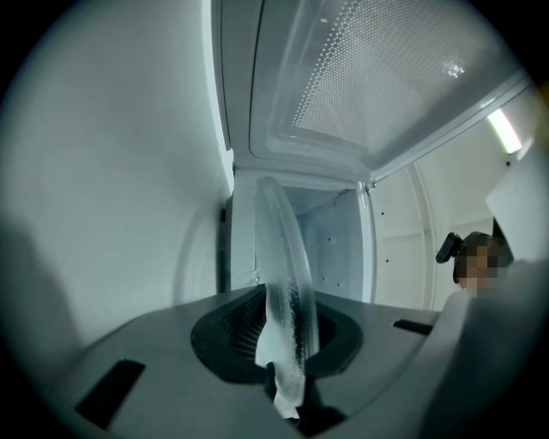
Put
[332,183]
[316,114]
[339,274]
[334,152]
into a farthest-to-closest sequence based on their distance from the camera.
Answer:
[339,274]
[332,183]
[334,152]
[316,114]

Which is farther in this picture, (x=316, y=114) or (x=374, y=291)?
(x=374, y=291)

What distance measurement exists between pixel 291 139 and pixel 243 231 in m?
0.116

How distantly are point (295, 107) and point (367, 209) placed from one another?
203 mm

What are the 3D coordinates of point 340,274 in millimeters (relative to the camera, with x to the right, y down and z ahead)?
(146, 121, 256)

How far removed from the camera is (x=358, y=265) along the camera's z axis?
19.7 centimetres

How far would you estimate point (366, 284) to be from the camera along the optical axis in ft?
0.587

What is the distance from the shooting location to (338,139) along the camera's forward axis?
11.6 cm

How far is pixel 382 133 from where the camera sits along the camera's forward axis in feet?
0.326

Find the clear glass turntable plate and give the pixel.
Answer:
[282, 283]

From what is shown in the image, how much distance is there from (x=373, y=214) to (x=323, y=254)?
178 millimetres

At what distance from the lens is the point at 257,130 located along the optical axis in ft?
0.349

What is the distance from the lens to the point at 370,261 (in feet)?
0.612

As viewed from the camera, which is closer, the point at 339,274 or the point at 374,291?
the point at 374,291

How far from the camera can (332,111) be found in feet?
0.288

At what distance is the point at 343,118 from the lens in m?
0.093

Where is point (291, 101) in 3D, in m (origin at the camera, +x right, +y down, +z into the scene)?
(0.013, -0.095, 0.081)

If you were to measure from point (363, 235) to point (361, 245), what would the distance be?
1.8 centimetres
